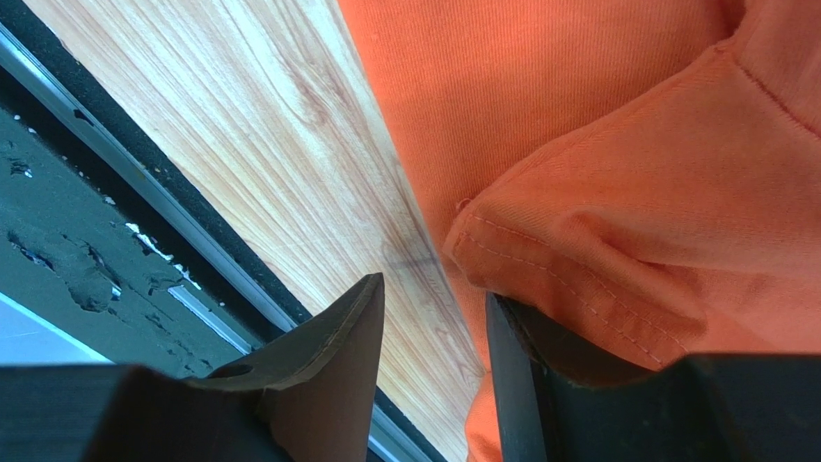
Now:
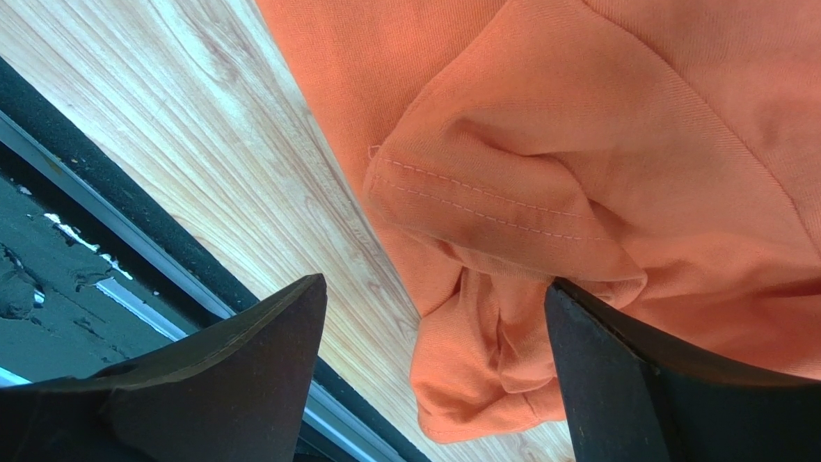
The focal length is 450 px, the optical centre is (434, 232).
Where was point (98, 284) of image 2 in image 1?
[169, 289]
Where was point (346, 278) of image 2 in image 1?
[412, 321]
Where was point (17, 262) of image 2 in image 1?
[99, 260]
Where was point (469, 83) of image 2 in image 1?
[593, 160]
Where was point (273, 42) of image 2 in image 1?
[370, 89]
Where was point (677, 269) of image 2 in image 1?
hidden
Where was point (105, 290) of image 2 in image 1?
[175, 294]
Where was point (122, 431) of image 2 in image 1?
on the gripper
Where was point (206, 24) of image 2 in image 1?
[300, 65]
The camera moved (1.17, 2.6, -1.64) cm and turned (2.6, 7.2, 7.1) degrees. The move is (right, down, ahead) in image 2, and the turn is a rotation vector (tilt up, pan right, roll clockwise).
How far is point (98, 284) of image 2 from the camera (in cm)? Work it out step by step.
Same point in image 1: (169, 289)
Lens distortion: small
With the camera's turn undone = (169, 289) rotated by (-2.6, -7.2, -7.1) degrees = (95, 355)
Shift in y = 355 - 284 = 71 px
Pixels from centre = 355 - 232 = 123 px
Depth = (focal length * move down - pixels from centre * move ahead) / shift = (450 * 2.6 - 123 * (-1.64)) / 71 = (1170 - (-201.72)) / 71 = 1371.72 / 71 = 19.3 cm
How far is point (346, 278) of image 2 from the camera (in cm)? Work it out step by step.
Same point in image 1: (412, 321)
Lens distortion: small
With the camera's turn undone = (412, 321) rotated by (-2.6, -7.2, -7.1) degrees = (367, 349)
Shift in y = 349 - 278 = 71 px
Pixels from centre = 349 - 232 = 117 px
Depth = (focal length * move down - pixels from centre * move ahead) / shift = (450 * 2.6 - 117 * (-1.64)) / 71 = (1170 - (-191.88)) / 71 = 1361.88 / 71 = 19.2 cm
